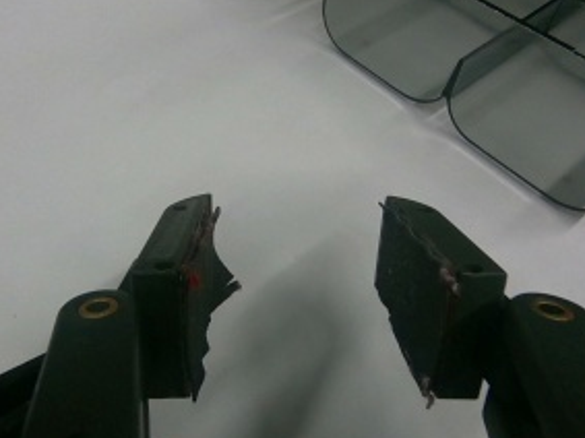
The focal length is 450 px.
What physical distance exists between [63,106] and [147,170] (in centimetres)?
4.6

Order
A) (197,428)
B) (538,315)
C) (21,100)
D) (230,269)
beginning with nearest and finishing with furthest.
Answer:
(538,315) → (197,428) → (230,269) → (21,100)

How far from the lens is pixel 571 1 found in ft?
0.588

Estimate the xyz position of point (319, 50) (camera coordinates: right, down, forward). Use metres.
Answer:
(0.011, -0.069, 0.184)

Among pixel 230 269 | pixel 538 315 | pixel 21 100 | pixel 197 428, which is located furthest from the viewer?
pixel 21 100

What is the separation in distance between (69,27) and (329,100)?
0.116 m

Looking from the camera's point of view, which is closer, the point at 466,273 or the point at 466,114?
the point at 466,273

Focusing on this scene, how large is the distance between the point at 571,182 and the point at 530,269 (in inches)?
1.39

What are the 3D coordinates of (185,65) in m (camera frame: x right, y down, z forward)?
(-0.043, -0.061, 0.175)

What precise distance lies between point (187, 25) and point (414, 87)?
0.320 feet

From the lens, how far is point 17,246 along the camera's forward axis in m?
0.127

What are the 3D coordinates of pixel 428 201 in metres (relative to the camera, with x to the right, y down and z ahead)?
(0.043, -0.006, 0.147)

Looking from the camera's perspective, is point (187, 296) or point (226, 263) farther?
point (226, 263)

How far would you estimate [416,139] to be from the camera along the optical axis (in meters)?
0.161

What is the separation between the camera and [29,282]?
121mm

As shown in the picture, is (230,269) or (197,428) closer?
(197,428)

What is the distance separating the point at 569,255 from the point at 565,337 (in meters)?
0.088

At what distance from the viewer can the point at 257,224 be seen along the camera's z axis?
0.138 metres

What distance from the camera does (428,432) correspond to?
0.109 metres

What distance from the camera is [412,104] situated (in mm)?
170

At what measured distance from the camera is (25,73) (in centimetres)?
16.7

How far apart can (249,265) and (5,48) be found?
141mm

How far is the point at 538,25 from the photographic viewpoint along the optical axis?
17.3 cm
